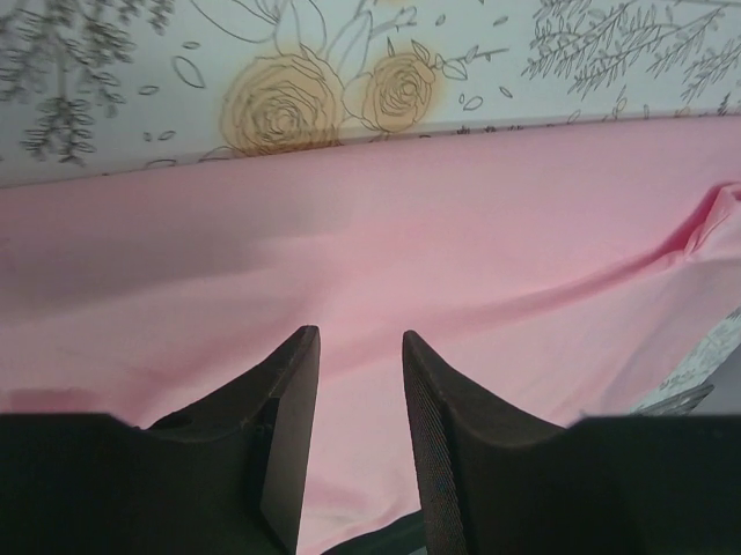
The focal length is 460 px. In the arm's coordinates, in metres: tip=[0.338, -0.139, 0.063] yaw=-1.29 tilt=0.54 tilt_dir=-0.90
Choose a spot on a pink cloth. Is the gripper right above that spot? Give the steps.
Pink cloth: pixel (564, 259)
Where the gripper would land: (304, 266)
Error right in the picture: about 0.159 m
Error up in the picture: about -0.050 m
Picture right, in the arm's axes = (cos(yaw), sin(yaw)) = (cos(-1.29), sin(-1.29)) = (0.277, -0.961)
Picture up, in the arm's axes = (-sin(yaw), cos(yaw)) = (0.961, 0.277)
Move = error right * picture right + error up * picture up = 0.159 * (0.277, -0.961) + (-0.050) * (0.961, 0.277) = (-0.004, -0.167) m
New position = tip + move = (0.338, -0.139) + (-0.004, -0.167) = (0.334, -0.306) m
Length of the move = sqrt((-0.004)^2 + (-0.167)^2) = 0.167 m
Lined up (within 0.02 m)? 0.167 >= 0.02, so no
